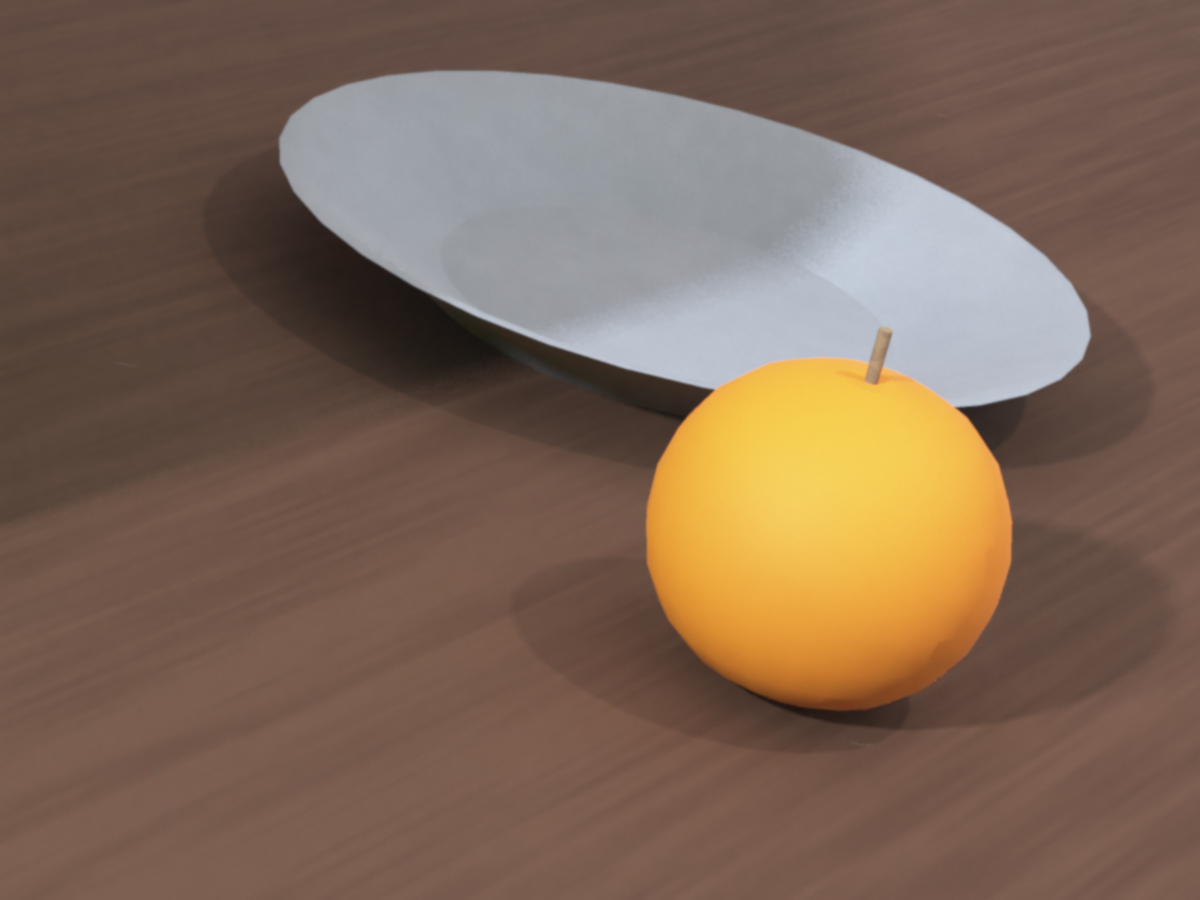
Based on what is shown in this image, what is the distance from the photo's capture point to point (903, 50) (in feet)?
3.367

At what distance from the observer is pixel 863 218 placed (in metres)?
0.836

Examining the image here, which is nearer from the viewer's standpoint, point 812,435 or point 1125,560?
point 812,435

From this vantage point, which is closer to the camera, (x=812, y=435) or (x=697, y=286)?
(x=812, y=435)

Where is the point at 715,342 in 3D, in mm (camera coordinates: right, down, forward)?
(25, -24, 767)

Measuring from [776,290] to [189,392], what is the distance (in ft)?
0.560

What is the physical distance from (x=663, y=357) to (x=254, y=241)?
0.095m

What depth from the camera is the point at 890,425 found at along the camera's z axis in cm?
59.9

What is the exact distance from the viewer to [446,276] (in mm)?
765

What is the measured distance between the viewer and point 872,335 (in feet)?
2.603

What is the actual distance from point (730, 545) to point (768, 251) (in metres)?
0.242

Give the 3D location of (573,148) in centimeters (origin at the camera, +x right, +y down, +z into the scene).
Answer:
(-0.6, -7.3, 83.9)

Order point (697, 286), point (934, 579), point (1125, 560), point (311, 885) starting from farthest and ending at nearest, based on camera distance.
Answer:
point (697, 286) → point (1125, 560) → point (934, 579) → point (311, 885)

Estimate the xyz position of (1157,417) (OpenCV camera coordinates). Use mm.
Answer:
(128, -7, 799)

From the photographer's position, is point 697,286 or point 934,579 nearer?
point 934,579

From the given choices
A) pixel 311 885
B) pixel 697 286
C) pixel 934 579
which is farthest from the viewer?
pixel 697 286

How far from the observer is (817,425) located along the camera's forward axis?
59.8cm

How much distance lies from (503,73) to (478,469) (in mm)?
185

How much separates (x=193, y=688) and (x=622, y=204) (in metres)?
0.280

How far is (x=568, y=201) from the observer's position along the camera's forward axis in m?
0.826

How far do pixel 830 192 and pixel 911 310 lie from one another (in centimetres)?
5.2

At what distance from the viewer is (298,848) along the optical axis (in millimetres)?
542

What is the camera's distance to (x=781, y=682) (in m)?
0.605
